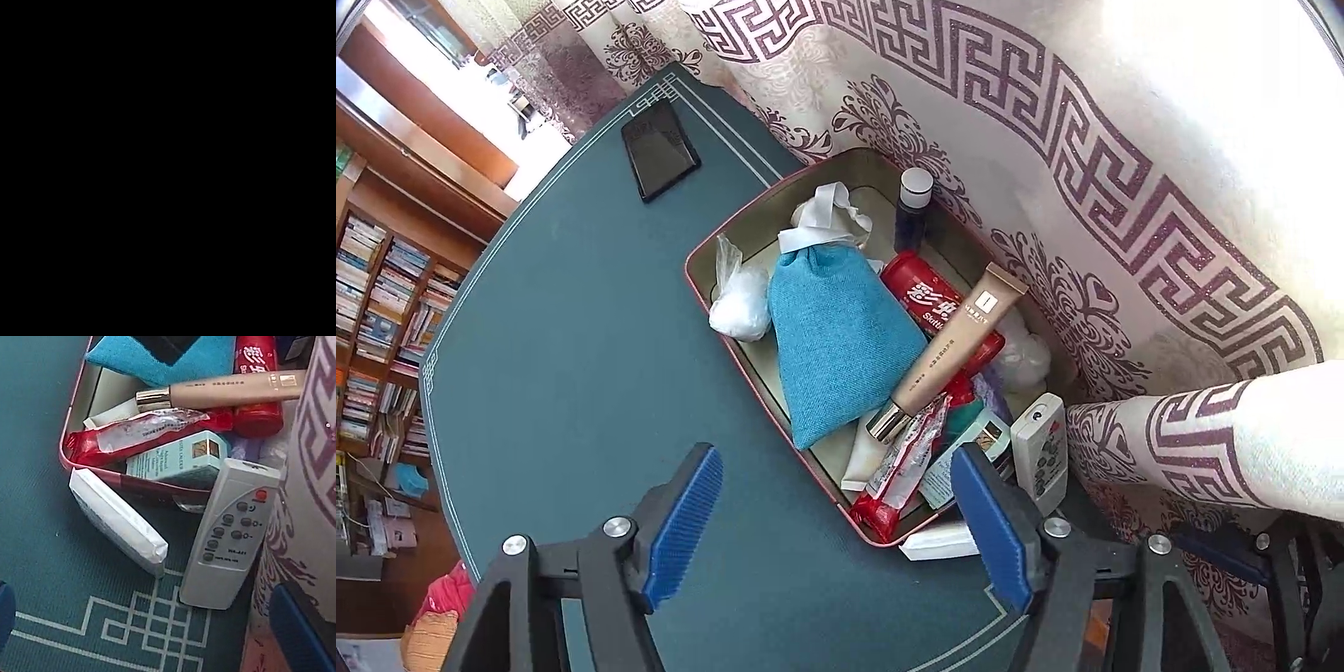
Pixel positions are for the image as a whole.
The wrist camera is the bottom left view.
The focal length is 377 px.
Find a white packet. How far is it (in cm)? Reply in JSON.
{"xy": [118, 523], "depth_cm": 23.1}
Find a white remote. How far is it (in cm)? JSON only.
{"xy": [231, 535], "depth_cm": 24.4}
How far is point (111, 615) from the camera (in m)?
0.256
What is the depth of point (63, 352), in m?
0.339
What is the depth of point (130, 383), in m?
0.325
